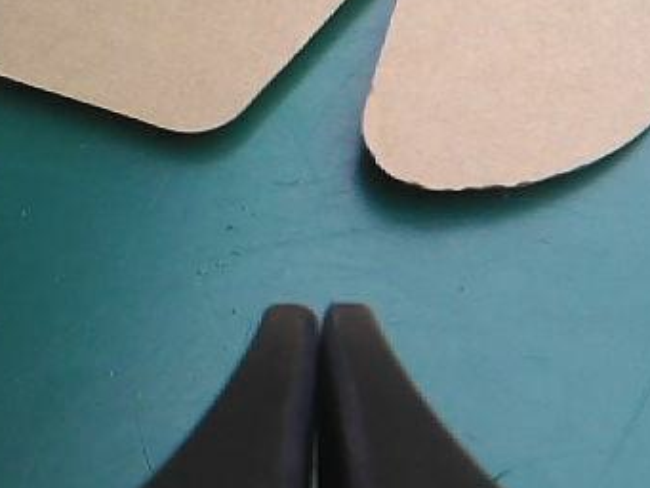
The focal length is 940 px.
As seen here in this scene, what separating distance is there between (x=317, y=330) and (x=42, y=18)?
8.25 inches

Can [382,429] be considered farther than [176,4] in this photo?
No

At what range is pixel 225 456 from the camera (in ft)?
0.28

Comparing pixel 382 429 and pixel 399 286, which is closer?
pixel 382 429

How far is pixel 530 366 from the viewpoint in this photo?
0.26 m

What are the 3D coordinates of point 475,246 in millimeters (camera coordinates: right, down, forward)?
(42, 1, 266)

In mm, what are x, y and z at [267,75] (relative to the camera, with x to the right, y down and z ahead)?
(-17, -51, 283)

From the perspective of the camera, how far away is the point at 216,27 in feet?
0.95

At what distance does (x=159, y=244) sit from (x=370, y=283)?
59 mm

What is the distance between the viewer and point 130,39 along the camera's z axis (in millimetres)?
285

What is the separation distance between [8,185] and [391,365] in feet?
0.62

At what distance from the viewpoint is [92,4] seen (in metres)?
0.29

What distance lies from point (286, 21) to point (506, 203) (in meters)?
0.09

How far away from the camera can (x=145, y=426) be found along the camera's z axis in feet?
0.80

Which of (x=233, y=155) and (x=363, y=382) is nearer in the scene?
(x=363, y=382)

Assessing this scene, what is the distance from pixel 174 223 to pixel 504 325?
0.09 metres

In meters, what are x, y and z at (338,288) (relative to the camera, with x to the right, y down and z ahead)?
(0.004, 0.012, 0.259)

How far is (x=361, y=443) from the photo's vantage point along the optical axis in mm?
89

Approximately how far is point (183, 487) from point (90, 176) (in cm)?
19.8

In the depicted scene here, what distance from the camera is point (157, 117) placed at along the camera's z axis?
275mm

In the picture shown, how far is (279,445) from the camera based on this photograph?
0.09 meters
